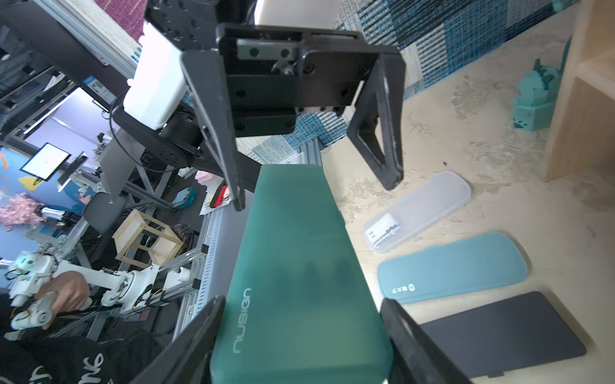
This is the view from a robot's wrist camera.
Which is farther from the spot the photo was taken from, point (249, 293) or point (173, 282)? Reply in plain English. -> Farther: point (173, 282)
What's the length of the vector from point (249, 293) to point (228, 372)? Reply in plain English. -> 3.1 cm or so.
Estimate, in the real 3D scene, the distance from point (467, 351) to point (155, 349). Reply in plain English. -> I get 88.4 cm.
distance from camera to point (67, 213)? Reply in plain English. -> I'd say 270.0 cm.
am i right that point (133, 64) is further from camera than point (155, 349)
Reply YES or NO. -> NO
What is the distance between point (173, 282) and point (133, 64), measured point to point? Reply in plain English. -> I'd say 69.9 cm.
